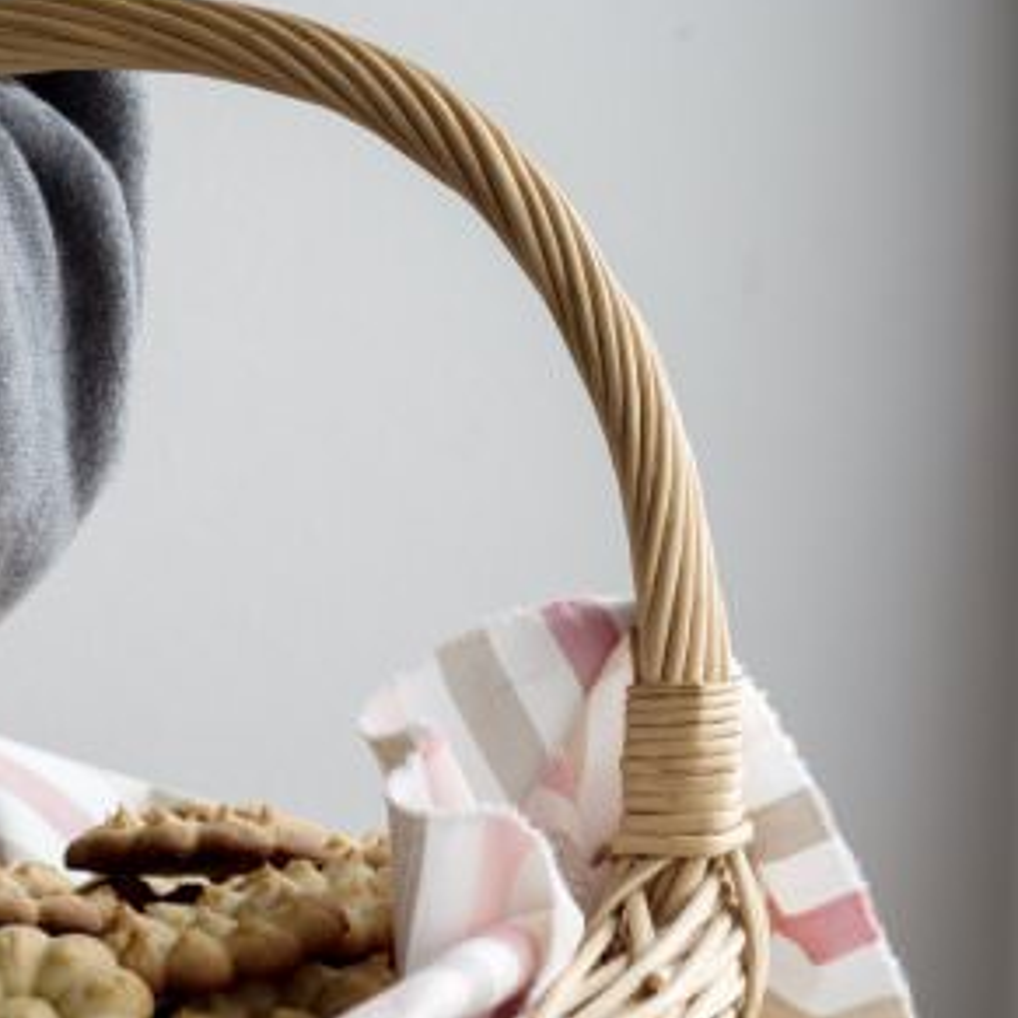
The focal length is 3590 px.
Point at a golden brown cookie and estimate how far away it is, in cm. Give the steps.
Pixel: (197, 837)
Edge pixels: (68, 844), (330, 834)
Span in pixels = sqrt((330 - 68)**2 + (844 - 834)**2) = 262 px
True span ~ 6.5 cm
Distance from the camera = focal length * true span / span in pixels = 3590 * 6.5 / 262 = 89.1 cm
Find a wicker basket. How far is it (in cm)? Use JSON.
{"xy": [676, 708], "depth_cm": 86.8}
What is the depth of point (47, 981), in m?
0.815
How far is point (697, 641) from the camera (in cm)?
87.2
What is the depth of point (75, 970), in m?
0.813
